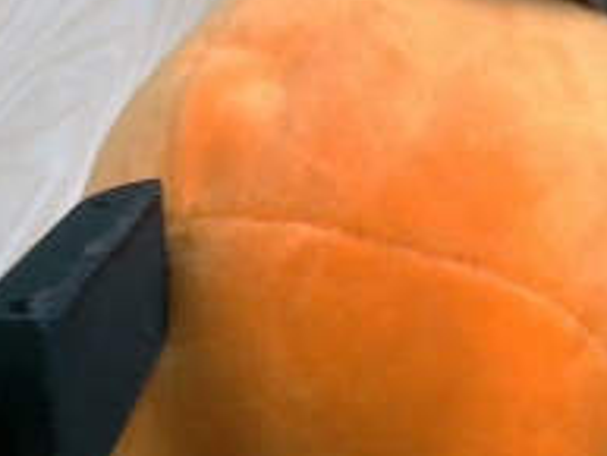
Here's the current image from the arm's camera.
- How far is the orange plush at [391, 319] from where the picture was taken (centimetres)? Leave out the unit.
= 8.1
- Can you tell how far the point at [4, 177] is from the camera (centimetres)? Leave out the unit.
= 22.1
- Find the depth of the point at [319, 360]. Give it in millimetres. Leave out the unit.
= 84
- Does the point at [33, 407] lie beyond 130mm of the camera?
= No.
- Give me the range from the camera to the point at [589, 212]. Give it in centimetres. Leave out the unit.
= 8.4
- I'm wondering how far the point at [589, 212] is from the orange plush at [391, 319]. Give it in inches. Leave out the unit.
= 1.1
